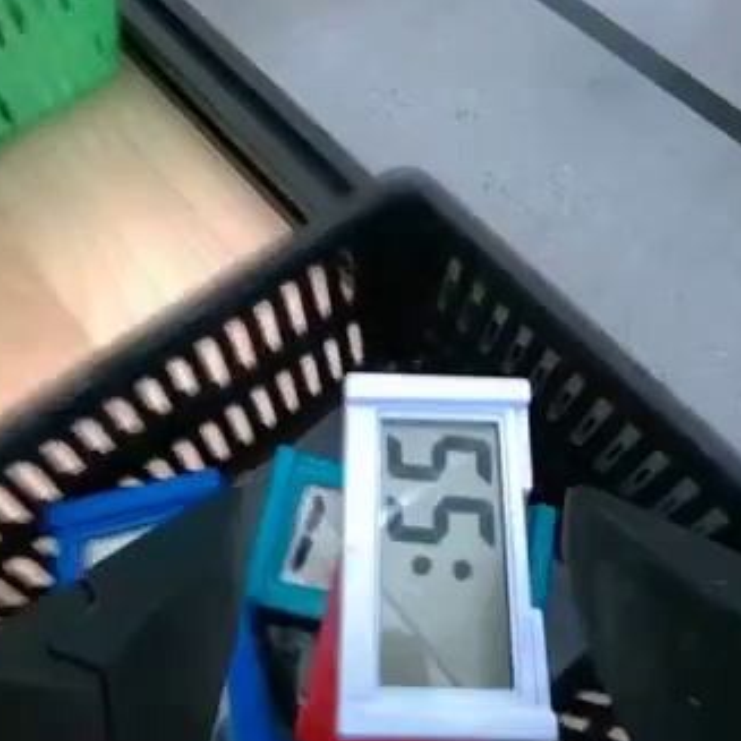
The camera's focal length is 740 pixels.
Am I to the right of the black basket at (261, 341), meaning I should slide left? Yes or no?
Yes
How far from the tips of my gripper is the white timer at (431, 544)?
2.2 centimetres
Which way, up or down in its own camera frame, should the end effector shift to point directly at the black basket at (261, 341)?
Up
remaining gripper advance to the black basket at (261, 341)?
5.0 centimetres
